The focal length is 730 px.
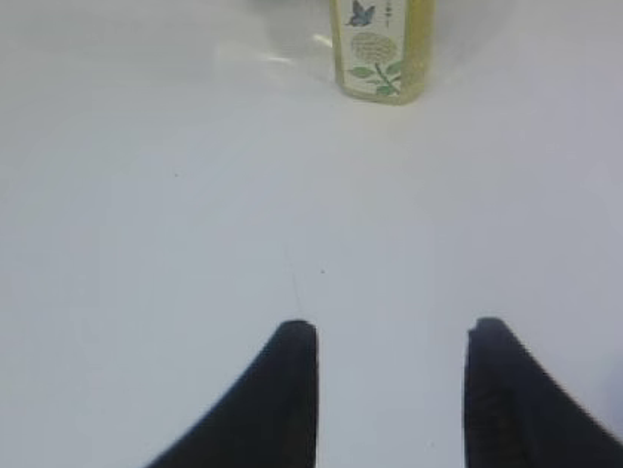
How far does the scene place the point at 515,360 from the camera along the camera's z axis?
10.2 cm

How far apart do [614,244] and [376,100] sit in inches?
6.97

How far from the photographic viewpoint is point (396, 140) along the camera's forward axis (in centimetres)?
46.4

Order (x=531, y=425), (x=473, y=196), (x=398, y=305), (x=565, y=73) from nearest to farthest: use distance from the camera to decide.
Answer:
(x=531, y=425) < (x=398, y=305) < (x=473, y=196) < (x=565, y=73)

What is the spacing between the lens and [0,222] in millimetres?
451

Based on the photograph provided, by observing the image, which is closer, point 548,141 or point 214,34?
point 548,141

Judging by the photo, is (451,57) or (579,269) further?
(451,57)

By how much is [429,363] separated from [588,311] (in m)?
0.091

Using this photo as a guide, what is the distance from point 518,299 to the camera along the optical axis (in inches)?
15.49

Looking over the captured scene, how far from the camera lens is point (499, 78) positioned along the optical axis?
48.8 cm

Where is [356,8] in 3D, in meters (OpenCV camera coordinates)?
(0.026, -0.132, 0.419)

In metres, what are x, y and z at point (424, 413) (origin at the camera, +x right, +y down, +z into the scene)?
(0.056, 0.088, 0.364)

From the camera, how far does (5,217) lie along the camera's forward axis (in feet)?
1.487

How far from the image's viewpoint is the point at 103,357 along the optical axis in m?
0.397

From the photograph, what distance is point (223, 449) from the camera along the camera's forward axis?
8.3 cm

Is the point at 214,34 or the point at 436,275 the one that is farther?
the point at 214,34

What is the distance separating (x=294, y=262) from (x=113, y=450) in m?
0.130

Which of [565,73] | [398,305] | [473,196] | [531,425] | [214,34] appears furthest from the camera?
[214,34]

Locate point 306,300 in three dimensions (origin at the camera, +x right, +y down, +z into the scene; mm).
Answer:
(-3, 36, 404)

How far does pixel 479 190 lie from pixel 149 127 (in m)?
0.219

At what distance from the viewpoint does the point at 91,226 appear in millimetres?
445

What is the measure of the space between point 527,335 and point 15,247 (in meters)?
0.292

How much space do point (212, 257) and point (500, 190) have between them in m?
0.175
